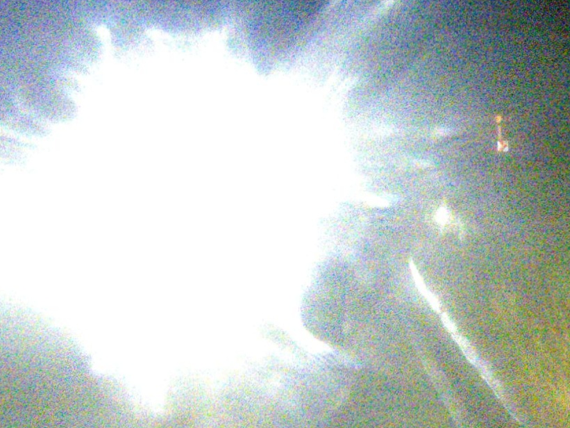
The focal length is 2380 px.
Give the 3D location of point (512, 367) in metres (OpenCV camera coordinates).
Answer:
(1.65, 1.10, 17.23)

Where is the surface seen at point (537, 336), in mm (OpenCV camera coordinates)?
(1987, 958, 18763)

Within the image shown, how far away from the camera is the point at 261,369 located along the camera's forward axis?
60.7 ft

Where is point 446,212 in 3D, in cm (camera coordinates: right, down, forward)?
(293, -3, 4333)

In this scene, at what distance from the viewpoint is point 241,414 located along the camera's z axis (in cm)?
1519

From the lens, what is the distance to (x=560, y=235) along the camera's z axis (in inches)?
1259

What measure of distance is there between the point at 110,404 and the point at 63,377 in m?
1.55

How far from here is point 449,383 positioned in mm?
17788

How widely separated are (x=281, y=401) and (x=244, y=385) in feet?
4.51

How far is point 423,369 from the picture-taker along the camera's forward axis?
18635 mm

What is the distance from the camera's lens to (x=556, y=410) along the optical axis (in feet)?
46.9

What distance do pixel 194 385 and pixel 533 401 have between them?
2.96 meters

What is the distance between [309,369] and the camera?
61.2 ft

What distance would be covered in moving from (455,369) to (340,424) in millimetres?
4470

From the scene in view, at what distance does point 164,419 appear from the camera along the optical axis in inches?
588

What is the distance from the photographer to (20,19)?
111ft

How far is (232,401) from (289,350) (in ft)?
15.1

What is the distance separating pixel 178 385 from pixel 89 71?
44.9 meters
